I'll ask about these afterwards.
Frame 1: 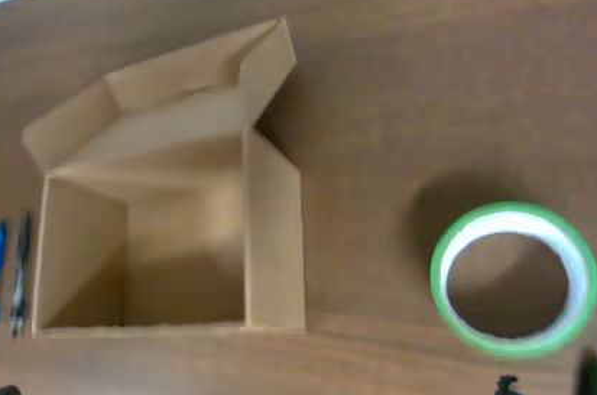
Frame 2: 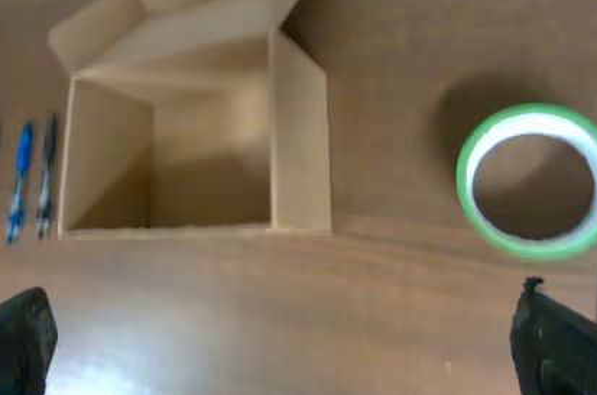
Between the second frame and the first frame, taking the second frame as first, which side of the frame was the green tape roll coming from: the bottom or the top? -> The top.
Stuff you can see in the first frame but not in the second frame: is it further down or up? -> Up.
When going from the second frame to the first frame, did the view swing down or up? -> Up.
